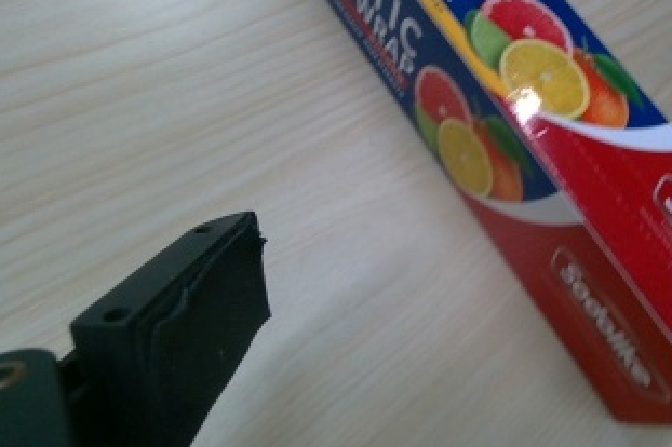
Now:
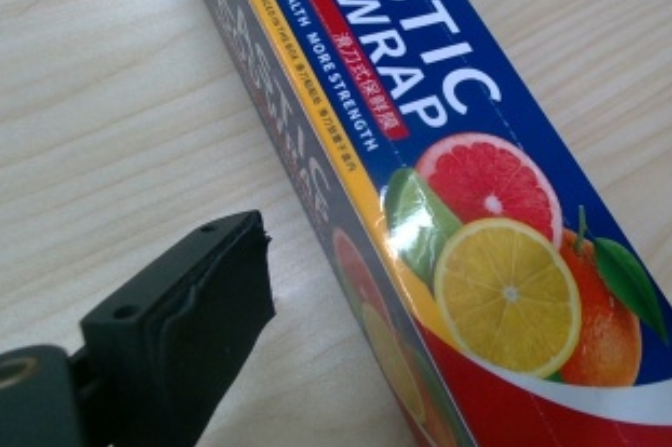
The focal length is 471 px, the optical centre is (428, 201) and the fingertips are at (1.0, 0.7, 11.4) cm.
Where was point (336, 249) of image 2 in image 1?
[417, 92]
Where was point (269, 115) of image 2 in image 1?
[356, 13]
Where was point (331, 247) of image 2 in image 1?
[414, 92]
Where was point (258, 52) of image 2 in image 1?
out of view
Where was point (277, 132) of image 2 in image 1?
[364, 24]
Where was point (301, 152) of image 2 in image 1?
[393, 23]
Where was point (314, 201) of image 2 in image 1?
[398, 63]
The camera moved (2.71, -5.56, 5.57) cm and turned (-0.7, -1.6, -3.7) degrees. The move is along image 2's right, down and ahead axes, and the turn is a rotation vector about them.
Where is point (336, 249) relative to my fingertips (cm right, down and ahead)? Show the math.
Same point in image 1: (417, 92)
Lens distortion: small
Corrected for the turn = (417, 92) rotated by (0.7, 1.6, 3.7) degrees = (437, 86)
Disparity in y = 86 - 249 = -163 px
Pixels from centre = 86 - 201 = -115 px
Depth = (focal length * move down - pixels from centre * move ahead) / disparity = (471 * (-5.56) - (-115) * 5.57) / (-163) = (-2618.76 - (-640.55)) / (-163) = -1978.21 / (-163) = 12.1 cm
Right of the camera = (x - centre x) * depth / focal length = (336 - 428) * 12.1 / 471 = -2.4 cm
Down from the camera = (y - centre y) * depth / focal length = (249 - 201) * 12.1 / 471 = 1.2 cm
From the fingertips = (right, down, depth) - fingertips = (-2.4, 1.2, 12.1) - (1.0, 0.7, 11.4) = (-3.4, 0.5, 0.7) cm
If I closed now, would that point be between the fingertips? maybe
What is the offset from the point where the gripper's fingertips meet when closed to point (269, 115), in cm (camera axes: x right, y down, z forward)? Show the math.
Same point in image 1: (356, 13)
Lens distortion: small
Corrected for the turn = (356, 13) rotated by (0.7, 1.6, 3.7) degrees = (382, 3)
Disparity in x = 382 - 269 = 113 px
Pixels from centre = 382 - 428 = -46 px
Depth = (focal length * move right - pixels from centre * move ahead) / disparity = (471 * 2.71 - (-46) * 5.57) / 113 = (1276.41 - (-256.22)) / 113 = 1532.63 / 113 = 13.6 cm
Right of the camera = (x - centre x) * depth / focal length = (269 - 428) * 13.6 / 471 = -4.6 cm
Down from the camera = (y - centre y) * depth / focal length = (115 - 201) * 13.6 / 471 = -2.5 cm
From the fingertips = (right, down, depth) - fingertips = (-4.6, -2.5, 13.6) - (1.0, 0.7, 11.4) = (-5.6, -3.2, 2.2) cm
If I closed now, would that point be between the fingertips? no
